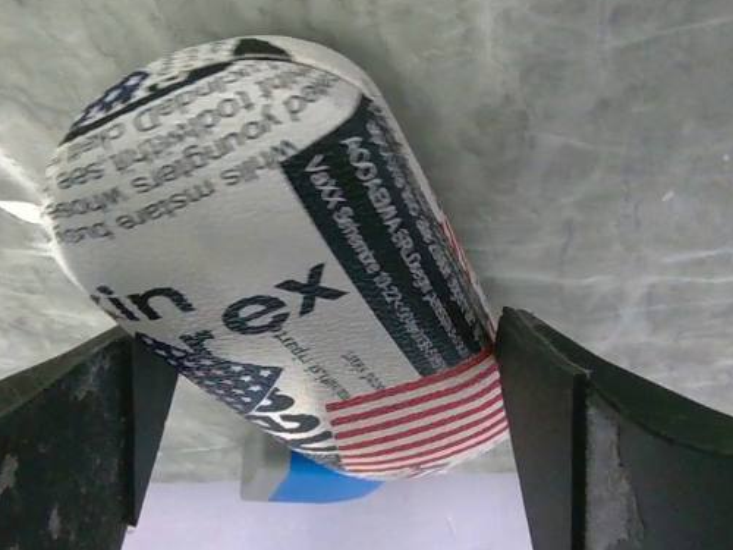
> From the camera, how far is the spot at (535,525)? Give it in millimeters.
121 mm
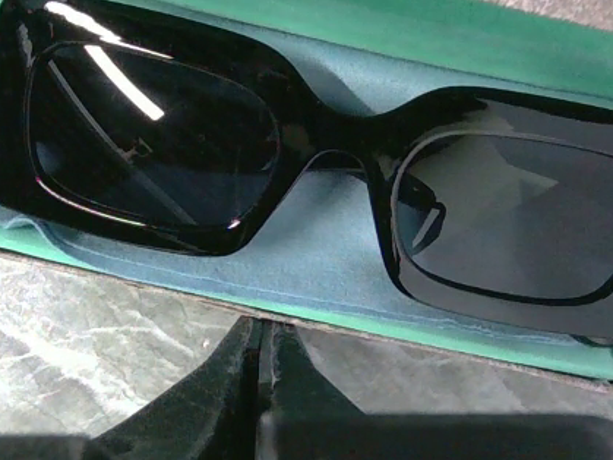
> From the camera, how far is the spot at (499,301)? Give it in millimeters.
133 mm
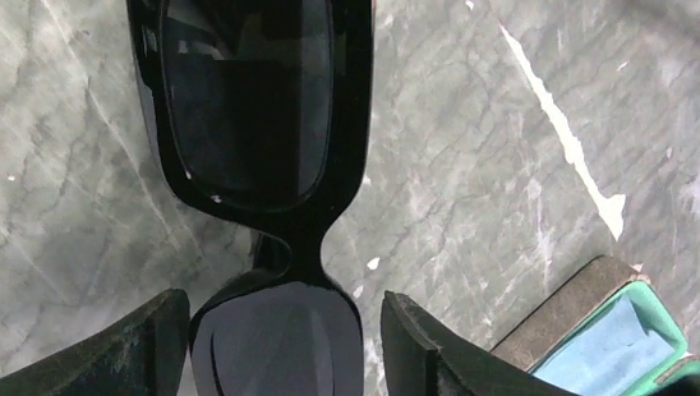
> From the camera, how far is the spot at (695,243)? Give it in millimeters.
231 mm
